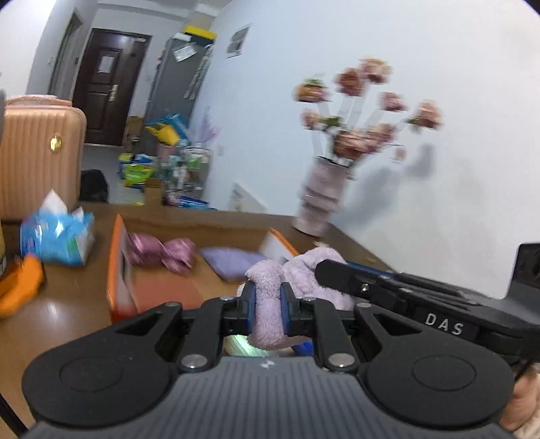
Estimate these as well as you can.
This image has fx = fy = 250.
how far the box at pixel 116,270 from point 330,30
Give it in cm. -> The distance is about 136.3cm.
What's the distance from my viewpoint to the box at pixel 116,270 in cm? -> Roughly 28.0cm.
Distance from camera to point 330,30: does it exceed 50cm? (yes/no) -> yes
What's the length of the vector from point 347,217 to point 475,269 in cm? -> Around 52.2cm.
